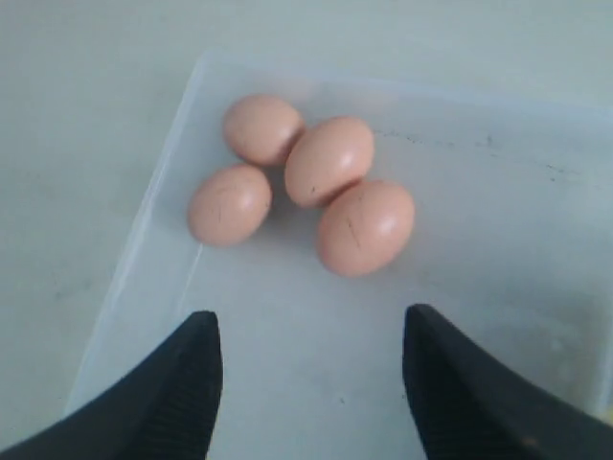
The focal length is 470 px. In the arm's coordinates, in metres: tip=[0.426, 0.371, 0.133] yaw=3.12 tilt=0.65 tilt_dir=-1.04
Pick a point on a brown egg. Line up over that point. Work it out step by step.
Brown egg: pixel (365, 229)
Spot straight below the gripper: (404, 322)
Offset right in the picture ≈ -0.011 m
Offset up in the picture ≈ 0.045 m
Picture right, in the arm's axes = (cos(yaw), sin(yaw)) = (cos(3.12), sin(3.12)) = (-1.000, 0.022)
Picture up, in the arm's axes = (-sin(yaw), cos(yaw)) = (-0.022, -1.000)
Move = offset right × picture right + offset up × picture up = -0.011 × (-1.000, 0.022) + 0.045 × (-0.022, -1.000) = (0.010, -0.045) m
New position = tip + move = (0.426, 0.371) + (0.010, -0.045) = (0.436, 0.326) m
Length of the move = √(0.010² + (-0.045)²) = 0.046 m
Lined up already (within 0.02 m)? 0.046 ≥ 0.02, so no
